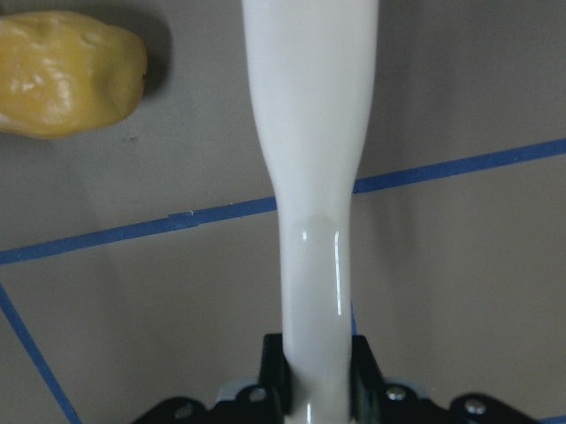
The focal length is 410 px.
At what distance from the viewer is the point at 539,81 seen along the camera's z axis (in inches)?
9.22

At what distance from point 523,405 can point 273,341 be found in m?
0.299

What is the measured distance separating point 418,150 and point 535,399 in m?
0.246

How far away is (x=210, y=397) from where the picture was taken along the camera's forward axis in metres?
0.333

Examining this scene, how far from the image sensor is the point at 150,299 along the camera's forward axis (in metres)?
0.292

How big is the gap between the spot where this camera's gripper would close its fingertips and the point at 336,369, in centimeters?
2.8

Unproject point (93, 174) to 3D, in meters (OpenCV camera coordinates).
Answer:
(-0.121, -0.022, 0.254)

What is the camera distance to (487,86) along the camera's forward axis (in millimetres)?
235

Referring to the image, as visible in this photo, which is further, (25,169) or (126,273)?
(126,273)

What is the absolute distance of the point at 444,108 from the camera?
0.240 m

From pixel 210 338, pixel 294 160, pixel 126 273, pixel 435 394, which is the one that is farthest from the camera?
pixel 435 394

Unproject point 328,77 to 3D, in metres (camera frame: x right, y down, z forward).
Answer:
(0.012, -0.038, 0.118)

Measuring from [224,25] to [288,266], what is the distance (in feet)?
0.498

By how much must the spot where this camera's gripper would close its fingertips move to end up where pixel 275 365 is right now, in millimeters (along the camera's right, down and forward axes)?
(-15, -9, -27)

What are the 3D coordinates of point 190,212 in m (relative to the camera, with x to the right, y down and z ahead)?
(-0.063, 0.002, 0.265)

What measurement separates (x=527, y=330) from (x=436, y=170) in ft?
0.508

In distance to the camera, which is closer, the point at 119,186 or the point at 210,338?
the point at 119,186

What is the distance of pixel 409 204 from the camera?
263 mm

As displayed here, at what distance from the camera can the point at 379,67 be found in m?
0.230

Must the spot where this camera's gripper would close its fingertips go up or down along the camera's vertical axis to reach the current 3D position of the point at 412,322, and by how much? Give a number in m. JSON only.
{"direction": "down", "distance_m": 0.024}

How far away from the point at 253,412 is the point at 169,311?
0.679ft

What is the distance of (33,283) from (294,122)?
10.06 inches

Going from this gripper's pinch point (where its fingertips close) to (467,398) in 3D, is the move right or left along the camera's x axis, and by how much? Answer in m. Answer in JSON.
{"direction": "right", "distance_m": 0.036}

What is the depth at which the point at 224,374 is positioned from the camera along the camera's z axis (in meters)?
0.322

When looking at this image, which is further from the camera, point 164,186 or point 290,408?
point 164,186

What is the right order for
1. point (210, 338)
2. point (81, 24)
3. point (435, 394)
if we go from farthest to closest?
point (435, 394) > point (210, 338) > point (81, 24)

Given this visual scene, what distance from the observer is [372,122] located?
0.796 ft
